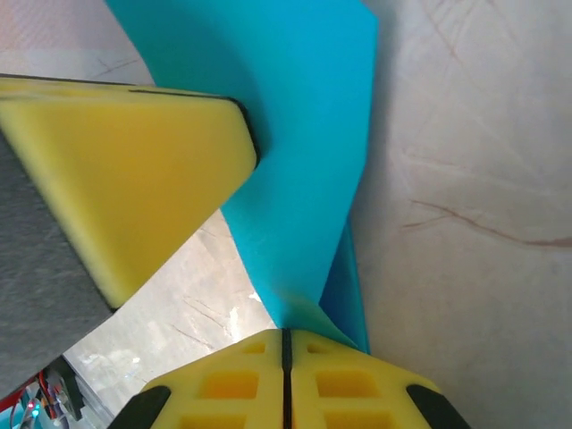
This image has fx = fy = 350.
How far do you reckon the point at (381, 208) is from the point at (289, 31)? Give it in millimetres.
37 millimetres
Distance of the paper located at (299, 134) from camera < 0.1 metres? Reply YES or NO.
YES
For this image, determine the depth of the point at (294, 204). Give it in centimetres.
7.7 centimetres
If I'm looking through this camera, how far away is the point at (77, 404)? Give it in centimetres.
34.2 centimetres
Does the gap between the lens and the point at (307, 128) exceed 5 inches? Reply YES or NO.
NO
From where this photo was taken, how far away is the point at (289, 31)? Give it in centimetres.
6.4 centimetres
